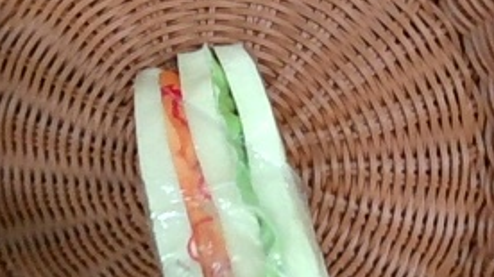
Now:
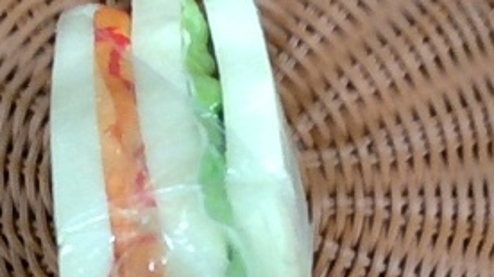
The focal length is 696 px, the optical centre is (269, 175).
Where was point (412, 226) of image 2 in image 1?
[386, 180]
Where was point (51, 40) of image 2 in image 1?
[125, 66]
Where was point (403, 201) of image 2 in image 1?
[378, 163]
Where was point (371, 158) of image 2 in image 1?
[353, 134]
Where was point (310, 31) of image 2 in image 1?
[304, 50]
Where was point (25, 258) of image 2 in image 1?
[119, 218]
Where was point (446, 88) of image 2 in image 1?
[404, 81]
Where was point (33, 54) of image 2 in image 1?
[115, 78]
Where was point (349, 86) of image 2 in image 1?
[334, 86]
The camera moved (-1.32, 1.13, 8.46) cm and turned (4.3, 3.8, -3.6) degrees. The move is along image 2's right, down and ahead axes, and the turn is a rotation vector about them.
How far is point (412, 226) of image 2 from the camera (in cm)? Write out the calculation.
Same point in image 1: (386, 180)
Lens distortion: small
Corrected for the turn = (386, 180) rotated by (-4.3, -3.8, 3.6) degrees = (337, 238)
Parallax in x = 337 - 412 = -75 px
Pixels from centre = 337 - 269 = 68 px
Depth = (focal length × move right - pixels from centre × move ahead) / parallax = (696 × (-1.32) - 68 × 8.46) / (-75) = (-918.72 - 575.28) / (-75) = -1494 / (-75) = 19.9 cm
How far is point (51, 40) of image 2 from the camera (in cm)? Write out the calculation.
Same point in image 1: (125, 66)
Lens distortion: small
Corrected for the turn = (125, 66) rotated by (-4.3, -3.8, 3.6) degrees = (83, 107)
Parallax in y = 107 - 40 = 67 px
Pixels from centre = 107 - 175 = -68 px
Depth = (focal length × move down - pixels from centre × move ahead) / parallax = (696 × 1.13 - (-68) × 8.46) / 67 = (786.48 - (-575.28)) / 67 = 1361.76 / 67 = 20.3 cm
